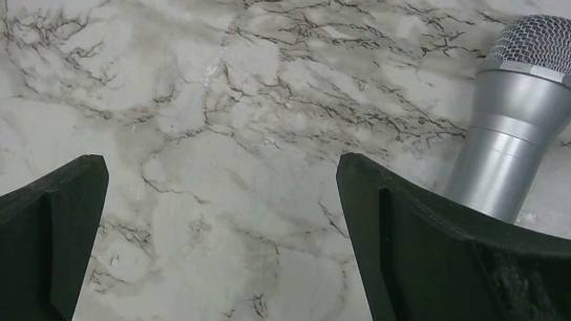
Operator: Sideways distance, fingertips to the silver microphone?
Robot: The lateral shift required before the jaws line up with the silver microphone is 14.0 centimeters to the right.
Operator: Would the gripper still be short of the silver microphone after advancing 2.6 centimeters in the direction it points?
Robot: Yes.
